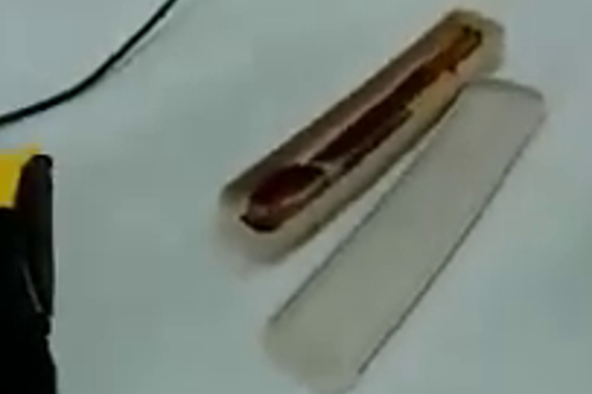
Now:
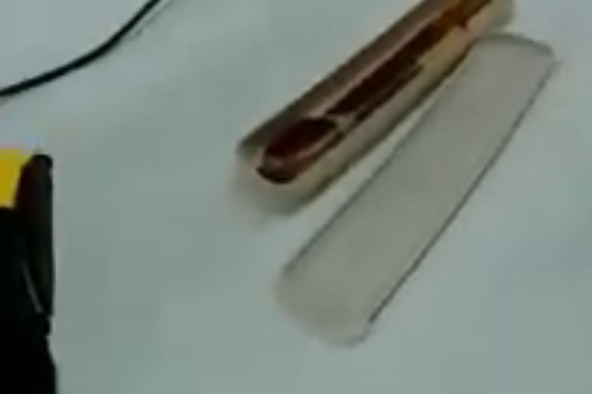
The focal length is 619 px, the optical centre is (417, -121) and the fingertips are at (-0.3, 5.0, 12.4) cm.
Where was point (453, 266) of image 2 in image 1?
[445, 315]
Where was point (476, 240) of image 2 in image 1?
[468, 288]
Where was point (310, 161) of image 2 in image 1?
[296, 210]
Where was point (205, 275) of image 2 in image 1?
[189, 322]
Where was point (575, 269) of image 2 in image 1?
[569, 313]
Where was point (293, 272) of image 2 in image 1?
[279, 322]
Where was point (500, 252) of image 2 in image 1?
[492, 299]
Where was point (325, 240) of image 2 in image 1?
[313, 288]
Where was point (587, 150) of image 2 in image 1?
[579, 193]
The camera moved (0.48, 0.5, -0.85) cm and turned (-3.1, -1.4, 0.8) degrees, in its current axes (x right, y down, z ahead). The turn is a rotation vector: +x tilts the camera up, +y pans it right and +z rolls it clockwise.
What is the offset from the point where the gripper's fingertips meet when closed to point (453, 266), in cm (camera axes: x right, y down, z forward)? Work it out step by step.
Same point in image 1: (445, 315)
Lens distortion: large, but it mostly cancels out here
With the camera's turn undone = (445, 315) rotated by (3.1, 1.4, -0.8) degrees = (465, 267)
Disparity in x = 465 - 453 = 12 px
Pixels from centre = 465 - 417 = 48 px
Depth = (focal length * move right - pixels from centre * move ahead) / disparity = (619 * 0.48 - 48 * (-0.85)) / 12 = (297.12 - (-40.8)) / 12 = 337.92 / 12 = 28.2 cm
Right of the camera ≈ 2.0 cm
Down from the camera ≈ 20.5 cm
Offset = (right, down, depth) - fingertips = (2.0, 20.5, 28.2) - (-0.3, 5.0, 12.4) = (2.3, 15.5, 15.8) cm
Between the fingers? no
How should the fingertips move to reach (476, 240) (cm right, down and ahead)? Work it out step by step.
Same point in image 1: (468, 288)
Lens distortion: too large to triangulate
Depth ≈ 29.4 cm
Right of the camera ≈ 3.3 cm
Down from the camera ≈ 19.6 cm
Offset = (right, down, depth) - fingertips = (3.3, 19.6, 29.4) - (-0.3, 5.0, 12.4) = (3.6, 14.6, 17.0) cm
Between the fingers? no
